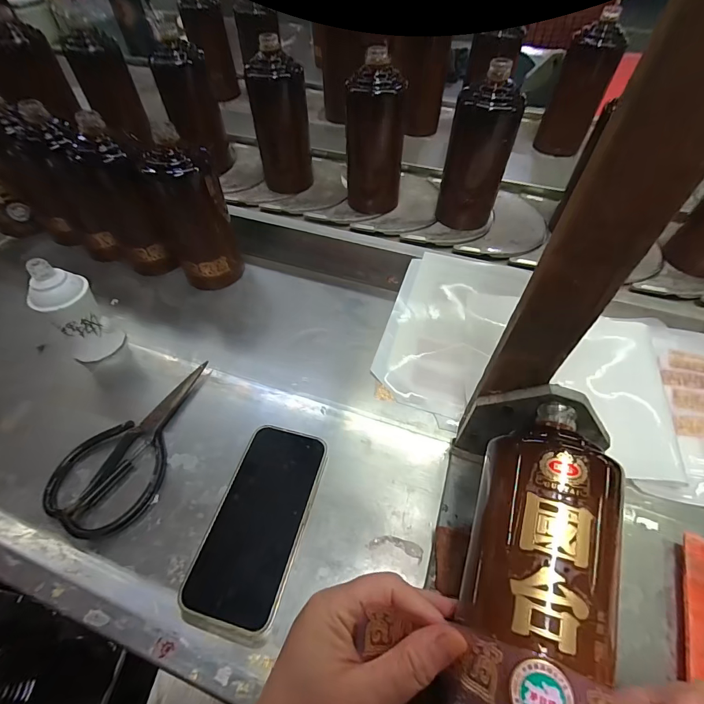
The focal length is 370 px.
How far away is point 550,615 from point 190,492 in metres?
0.293

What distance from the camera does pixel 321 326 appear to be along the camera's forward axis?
1.580 feet

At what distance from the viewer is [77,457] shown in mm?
355

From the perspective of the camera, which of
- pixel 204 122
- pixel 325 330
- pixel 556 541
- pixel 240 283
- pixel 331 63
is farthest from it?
pixel 331 63

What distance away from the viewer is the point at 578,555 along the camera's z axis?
0.194 metres

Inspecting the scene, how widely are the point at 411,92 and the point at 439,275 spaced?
388mm

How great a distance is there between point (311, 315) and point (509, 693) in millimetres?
401

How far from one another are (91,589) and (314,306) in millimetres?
360

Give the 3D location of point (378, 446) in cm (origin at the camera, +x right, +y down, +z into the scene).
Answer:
(2.7, 9.5, 37.3)

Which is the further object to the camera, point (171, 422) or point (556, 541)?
point (171, 422)

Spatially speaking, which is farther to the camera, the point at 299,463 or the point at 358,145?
the point at 358,145

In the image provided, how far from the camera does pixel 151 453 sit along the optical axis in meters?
0.365

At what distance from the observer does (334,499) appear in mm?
339

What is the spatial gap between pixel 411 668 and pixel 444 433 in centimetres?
21.4

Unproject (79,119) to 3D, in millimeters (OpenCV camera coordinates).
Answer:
(-296, -253, 404)

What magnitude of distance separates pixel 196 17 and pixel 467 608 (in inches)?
40.36

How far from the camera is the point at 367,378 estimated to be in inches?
16.68

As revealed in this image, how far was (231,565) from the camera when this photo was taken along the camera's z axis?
29.5 centimetres

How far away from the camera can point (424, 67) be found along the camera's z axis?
632mm

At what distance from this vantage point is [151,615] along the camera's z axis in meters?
0.281

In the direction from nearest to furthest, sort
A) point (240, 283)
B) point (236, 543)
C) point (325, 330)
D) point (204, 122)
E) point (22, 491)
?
point (236, 543)
point (22, 491)
point (325, 330)
point (240, 283)
point (204, 122)

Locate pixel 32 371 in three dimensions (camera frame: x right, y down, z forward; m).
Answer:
(-0.366, 0.022, 0.426)
